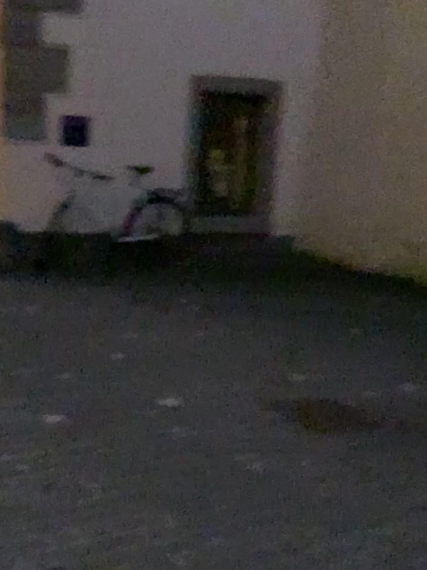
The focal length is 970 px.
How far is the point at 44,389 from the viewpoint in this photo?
190 inches

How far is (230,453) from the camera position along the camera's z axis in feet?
13.0

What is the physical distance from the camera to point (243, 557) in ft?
9.92

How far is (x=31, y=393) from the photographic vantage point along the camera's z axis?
4740 millimetres

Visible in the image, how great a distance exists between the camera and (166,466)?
3797 mm
